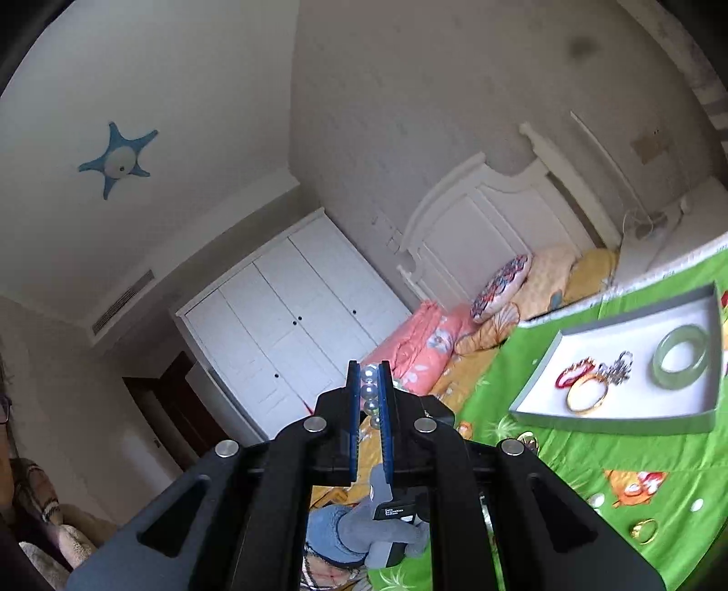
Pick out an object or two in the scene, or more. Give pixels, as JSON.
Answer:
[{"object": "pearl necklace", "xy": [370, 387]}]

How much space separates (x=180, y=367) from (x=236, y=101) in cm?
325.8

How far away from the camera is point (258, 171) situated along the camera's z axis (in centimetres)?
252.5

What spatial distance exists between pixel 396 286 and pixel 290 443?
246.9 centimetres

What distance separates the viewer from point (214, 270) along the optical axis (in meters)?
2.891

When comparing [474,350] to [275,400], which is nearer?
[474,350]

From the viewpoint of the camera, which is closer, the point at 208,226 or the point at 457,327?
the point at 457,327

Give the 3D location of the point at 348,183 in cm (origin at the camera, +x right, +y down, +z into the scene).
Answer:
(-14.1, -92.1, 207.0)

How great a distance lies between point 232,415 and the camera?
2.363m

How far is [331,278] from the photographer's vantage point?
253.3 centimetres

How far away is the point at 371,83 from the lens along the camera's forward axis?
120.4 cm

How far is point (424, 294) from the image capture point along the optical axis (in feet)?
7.053

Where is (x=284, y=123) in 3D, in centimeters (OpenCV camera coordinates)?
(-75.5, -163.9, 214.2)

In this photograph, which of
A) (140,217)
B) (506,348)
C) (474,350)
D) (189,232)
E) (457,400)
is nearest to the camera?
(506,348)

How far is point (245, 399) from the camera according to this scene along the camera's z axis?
6.974 ft

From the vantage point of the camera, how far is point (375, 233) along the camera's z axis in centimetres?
222.7

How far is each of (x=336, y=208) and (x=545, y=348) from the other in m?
2.335

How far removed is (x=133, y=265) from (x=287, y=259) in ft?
5.734
